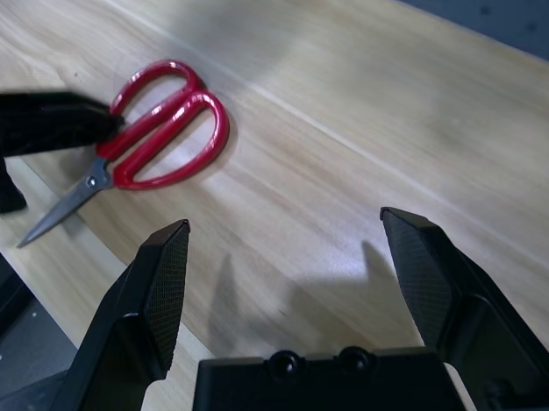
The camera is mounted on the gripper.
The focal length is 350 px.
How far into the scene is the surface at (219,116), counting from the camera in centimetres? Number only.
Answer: 20.2
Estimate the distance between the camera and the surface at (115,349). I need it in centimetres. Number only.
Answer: 7.5
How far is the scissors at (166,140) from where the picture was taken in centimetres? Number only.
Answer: 20.9
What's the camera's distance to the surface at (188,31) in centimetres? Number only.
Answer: 23.1
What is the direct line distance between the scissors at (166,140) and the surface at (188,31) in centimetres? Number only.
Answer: 8.1
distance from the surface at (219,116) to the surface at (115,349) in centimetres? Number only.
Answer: 15.2
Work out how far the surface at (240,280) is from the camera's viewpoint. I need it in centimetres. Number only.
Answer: 18.2
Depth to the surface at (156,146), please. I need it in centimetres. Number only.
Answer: 20.8
